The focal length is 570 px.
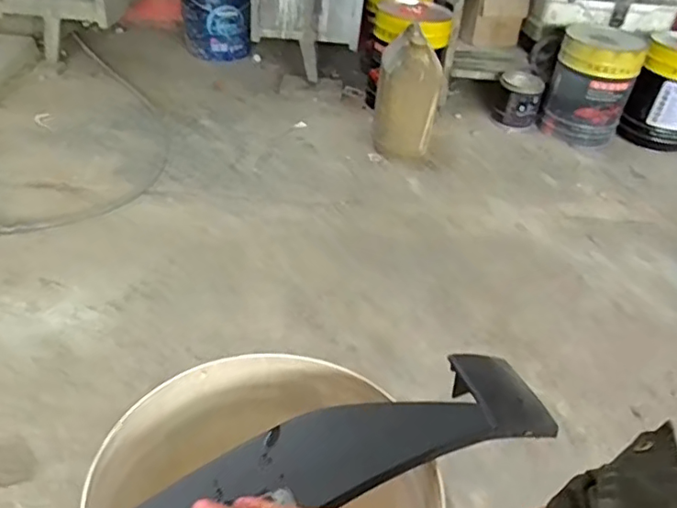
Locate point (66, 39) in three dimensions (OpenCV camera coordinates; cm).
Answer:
(-97.5, -76.8, 205.2)

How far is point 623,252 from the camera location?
1.45 metres

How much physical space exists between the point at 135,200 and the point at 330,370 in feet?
3.30

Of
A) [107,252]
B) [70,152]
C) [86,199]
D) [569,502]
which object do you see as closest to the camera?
[569,502]

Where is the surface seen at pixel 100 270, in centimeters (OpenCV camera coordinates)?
(-50.4, 3.6, 121.3)

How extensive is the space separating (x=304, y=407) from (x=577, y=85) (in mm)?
1539

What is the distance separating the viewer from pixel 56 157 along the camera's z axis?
62.31 inches

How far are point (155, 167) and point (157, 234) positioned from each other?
324mm

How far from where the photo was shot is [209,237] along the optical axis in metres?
1.36

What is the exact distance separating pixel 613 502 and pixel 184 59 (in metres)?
2.16

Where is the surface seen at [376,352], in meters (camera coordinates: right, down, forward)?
(0.075, 0.195, 1.129)

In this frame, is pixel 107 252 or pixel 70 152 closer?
pixel 107 252

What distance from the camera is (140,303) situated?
1.16 m

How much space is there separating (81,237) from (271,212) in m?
0.46

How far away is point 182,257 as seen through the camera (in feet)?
4.25

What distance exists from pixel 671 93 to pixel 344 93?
1033 mm

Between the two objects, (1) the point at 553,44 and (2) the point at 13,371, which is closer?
(2) the point at 13,371

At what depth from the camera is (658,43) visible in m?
1.70

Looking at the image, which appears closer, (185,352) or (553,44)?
(185,352)

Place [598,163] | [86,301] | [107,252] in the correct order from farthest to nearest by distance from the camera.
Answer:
1. [598,163]
2. [107,252]
3. [86,301]

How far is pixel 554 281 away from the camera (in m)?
1.35

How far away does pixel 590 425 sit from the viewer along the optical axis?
3.304ft

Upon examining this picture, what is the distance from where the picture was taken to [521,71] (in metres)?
1.91
